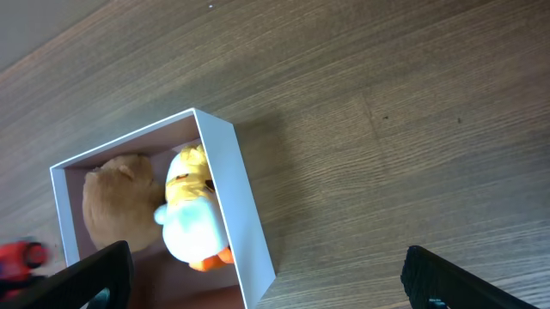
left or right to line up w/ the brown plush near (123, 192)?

Left

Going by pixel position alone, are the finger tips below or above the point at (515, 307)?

Above

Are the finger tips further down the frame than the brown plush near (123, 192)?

Yes

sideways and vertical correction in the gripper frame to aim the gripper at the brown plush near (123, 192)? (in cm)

Left: 15.8 centimeters; down: 8.7 centimeters

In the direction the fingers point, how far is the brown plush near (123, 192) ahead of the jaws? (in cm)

17.5 centimeters

